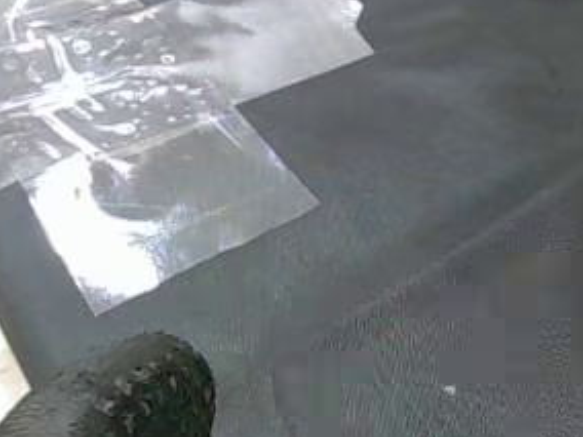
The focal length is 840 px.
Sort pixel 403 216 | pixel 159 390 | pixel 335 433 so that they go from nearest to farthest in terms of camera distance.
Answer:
pixel 159 390, pixel 335 433, pixel 403 216

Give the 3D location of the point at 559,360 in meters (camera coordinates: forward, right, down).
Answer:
(0.168, 0.056, 0.029)

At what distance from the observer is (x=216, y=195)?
0.21 meters

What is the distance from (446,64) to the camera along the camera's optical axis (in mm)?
246

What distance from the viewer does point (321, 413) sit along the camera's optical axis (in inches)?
6.50

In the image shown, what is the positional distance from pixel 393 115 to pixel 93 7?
11.2cm

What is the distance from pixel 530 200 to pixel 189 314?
0.09 m

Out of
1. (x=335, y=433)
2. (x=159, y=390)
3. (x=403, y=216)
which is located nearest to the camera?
(x=159, y=390)

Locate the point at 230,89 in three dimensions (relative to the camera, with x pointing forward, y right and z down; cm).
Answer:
(24.7, -1.6, -3.7)

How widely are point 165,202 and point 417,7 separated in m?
0.11

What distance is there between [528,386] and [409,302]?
33 millimetres

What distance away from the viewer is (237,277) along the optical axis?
19.4 centimetres

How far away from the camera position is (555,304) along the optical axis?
7.00 inches

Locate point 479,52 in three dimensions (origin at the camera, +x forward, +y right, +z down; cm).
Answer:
(24.9, 5.7, -5.0)

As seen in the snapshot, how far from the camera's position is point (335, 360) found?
174 millimetres

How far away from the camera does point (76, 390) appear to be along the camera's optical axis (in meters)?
0.08

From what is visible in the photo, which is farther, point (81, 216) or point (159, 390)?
point (81, 216)

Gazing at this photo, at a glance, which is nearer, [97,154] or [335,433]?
[335,433]

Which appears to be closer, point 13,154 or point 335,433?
point 335,433

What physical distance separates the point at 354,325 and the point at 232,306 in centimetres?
2.8

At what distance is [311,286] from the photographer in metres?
0.19

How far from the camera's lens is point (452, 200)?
0.672 ft

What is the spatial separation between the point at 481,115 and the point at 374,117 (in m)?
0.03
